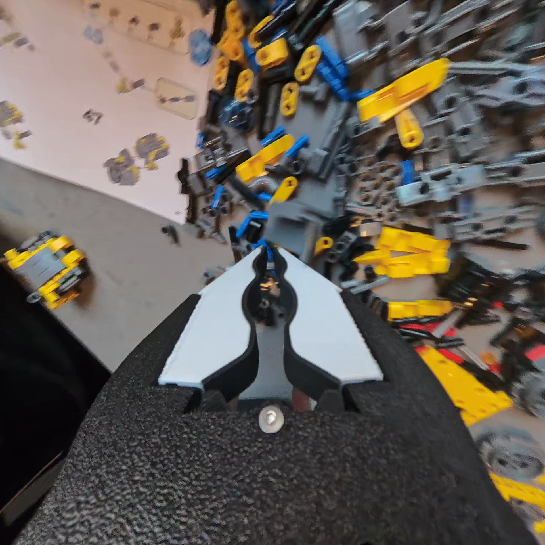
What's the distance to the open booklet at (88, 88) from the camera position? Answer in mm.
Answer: 154 mm
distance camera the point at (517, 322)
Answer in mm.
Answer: 142 mm
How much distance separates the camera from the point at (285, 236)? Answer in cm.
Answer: 13.7 cm
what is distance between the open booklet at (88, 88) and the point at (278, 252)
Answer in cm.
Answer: 17.2 cm
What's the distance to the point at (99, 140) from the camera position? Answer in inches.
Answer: 6.6 in
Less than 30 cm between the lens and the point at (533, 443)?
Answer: yes
